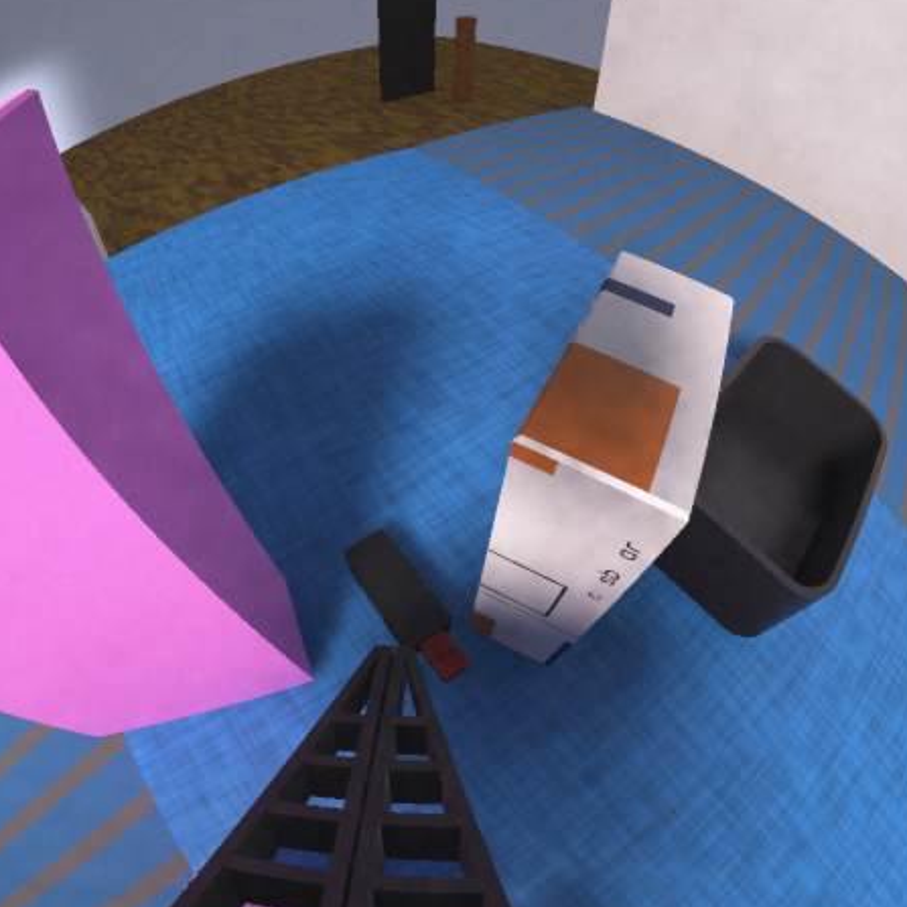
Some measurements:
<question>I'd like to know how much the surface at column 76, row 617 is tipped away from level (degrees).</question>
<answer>90</answer>
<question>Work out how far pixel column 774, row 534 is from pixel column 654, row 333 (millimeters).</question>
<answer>119</answer>
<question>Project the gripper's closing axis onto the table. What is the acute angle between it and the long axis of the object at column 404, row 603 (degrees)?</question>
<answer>54</answer>
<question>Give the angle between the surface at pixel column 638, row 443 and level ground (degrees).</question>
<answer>0</answer>
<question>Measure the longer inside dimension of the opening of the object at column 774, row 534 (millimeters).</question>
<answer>92</answer>
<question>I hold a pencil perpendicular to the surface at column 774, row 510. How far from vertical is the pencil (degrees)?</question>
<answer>0</answer>
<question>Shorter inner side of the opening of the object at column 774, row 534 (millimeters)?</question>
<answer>59</answer>
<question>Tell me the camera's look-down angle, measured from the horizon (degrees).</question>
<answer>55</answer>
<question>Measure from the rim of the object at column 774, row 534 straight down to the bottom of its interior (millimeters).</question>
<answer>32</answer>
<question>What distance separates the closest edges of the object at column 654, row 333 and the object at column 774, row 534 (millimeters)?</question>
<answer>4</answer>
